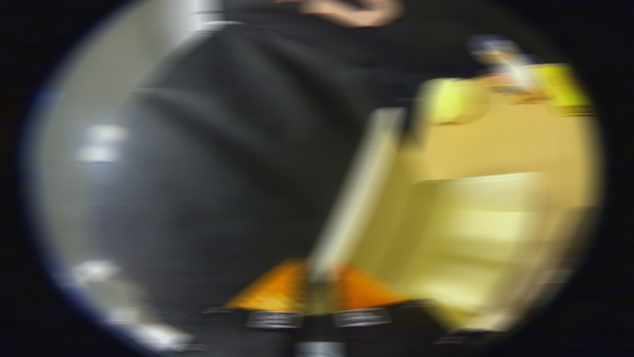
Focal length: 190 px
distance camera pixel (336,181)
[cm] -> Around 89.2 cm.
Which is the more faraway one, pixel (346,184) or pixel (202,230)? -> Pixel (346,184).
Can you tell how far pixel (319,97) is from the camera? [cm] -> Around 87.9 cm.
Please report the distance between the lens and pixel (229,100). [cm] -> Around 76.1 cm.
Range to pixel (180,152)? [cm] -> Around 69.4 cm.
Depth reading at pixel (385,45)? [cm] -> Around 64.4 cm.
